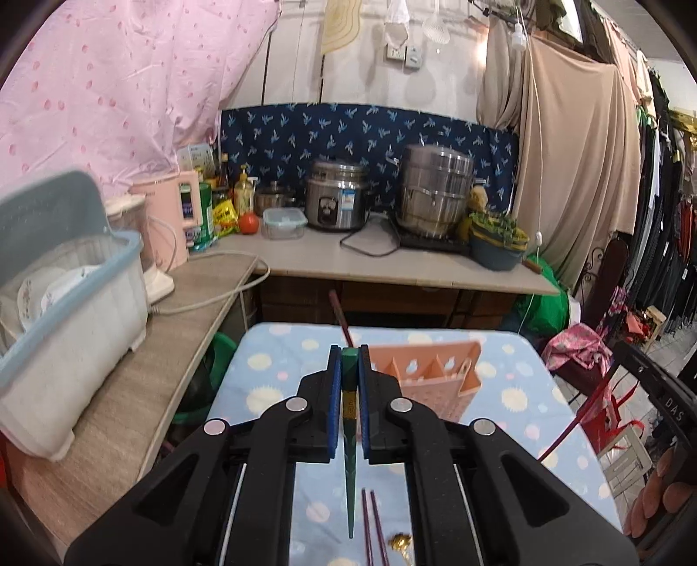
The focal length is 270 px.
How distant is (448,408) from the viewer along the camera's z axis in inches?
12.75

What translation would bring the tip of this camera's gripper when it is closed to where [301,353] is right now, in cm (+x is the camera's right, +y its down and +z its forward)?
(-9.3, 10.4, 37.6)

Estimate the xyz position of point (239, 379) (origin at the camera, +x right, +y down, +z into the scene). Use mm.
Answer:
(-197, 174, 428)

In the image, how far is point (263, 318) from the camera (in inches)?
36.90

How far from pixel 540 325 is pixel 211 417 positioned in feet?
3.947

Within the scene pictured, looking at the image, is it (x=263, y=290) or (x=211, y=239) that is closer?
(x=211, y=239)

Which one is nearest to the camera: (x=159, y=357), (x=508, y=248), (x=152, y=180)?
(x=159, y=357)

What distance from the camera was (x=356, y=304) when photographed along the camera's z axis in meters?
0.901

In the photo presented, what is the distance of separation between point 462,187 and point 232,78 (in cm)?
109.7

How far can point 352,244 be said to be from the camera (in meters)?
0.921

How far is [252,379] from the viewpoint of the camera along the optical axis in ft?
1.421

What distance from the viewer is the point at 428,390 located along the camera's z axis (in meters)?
0.291

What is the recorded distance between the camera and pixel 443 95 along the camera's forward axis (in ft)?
3.453

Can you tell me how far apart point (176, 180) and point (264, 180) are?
0.699m

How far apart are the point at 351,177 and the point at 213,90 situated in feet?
2.326

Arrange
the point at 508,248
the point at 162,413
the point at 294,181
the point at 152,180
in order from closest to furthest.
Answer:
the point at 162,413
the point at 152,180
the point at 508,248
the point at 294,181

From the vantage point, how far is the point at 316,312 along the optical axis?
36.76 inches

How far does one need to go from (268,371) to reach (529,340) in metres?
1.153

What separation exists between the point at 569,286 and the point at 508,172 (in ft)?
2.415

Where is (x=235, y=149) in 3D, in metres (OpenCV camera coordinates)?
(-0.546, -0.637, 1.087)

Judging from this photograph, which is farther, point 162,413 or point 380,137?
point 380,137

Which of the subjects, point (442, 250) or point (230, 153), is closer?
point (442, 250)

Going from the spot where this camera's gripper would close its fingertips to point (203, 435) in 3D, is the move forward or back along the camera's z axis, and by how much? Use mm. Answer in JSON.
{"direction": "back", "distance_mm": 77}

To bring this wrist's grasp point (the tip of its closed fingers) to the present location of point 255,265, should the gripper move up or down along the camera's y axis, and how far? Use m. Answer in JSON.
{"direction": "up", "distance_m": 0.079}

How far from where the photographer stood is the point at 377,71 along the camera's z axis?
3.267ft

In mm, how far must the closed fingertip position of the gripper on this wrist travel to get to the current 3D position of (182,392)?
338

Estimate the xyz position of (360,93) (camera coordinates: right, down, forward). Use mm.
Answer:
(53, -904, 1055)
